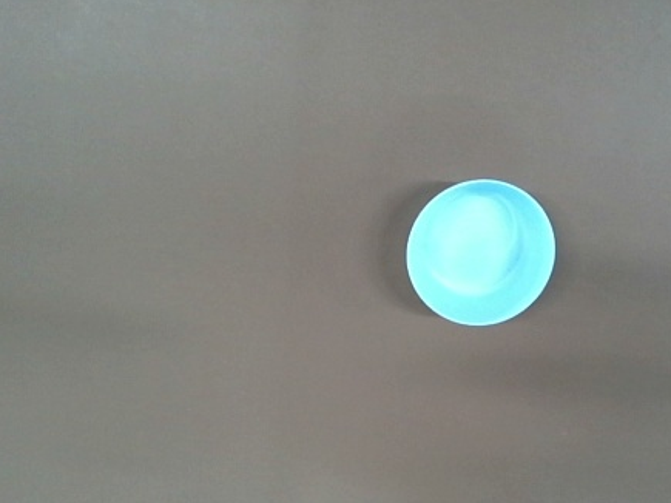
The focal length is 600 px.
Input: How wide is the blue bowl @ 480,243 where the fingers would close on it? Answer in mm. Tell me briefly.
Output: Somewhere near 119 millimetres.
